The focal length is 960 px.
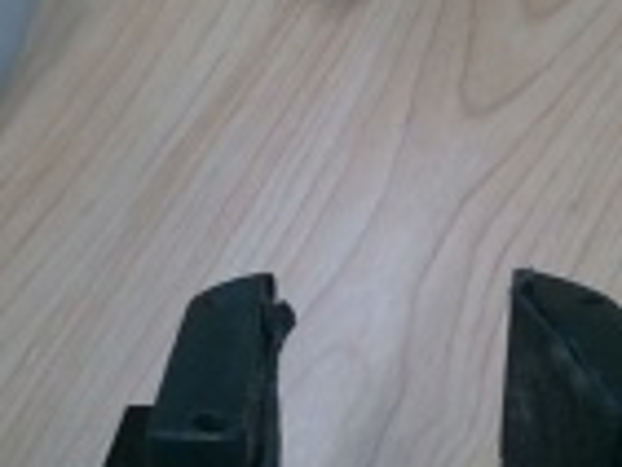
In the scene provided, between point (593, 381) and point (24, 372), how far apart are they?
0.100m

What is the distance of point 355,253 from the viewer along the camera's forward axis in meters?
0.164

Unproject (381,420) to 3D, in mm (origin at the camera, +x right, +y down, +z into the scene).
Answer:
(11, 29, 148)

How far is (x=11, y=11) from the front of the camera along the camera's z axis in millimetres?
184

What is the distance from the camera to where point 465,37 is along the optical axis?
190 mm

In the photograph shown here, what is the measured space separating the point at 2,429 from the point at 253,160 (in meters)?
0.064

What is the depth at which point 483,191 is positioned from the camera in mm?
171

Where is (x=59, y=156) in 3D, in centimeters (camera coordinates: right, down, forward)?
(-4.6, -1.4, 17.4)

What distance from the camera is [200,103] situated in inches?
7.13

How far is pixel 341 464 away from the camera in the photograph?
144mm

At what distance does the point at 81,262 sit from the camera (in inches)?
6.40

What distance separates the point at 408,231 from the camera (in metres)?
0.166

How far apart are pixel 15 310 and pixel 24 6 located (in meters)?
0.065

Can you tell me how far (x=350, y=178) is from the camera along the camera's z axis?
0.172 meters

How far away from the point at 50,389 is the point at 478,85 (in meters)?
0.096

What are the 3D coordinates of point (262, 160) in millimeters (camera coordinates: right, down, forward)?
(-9, -13, 174)
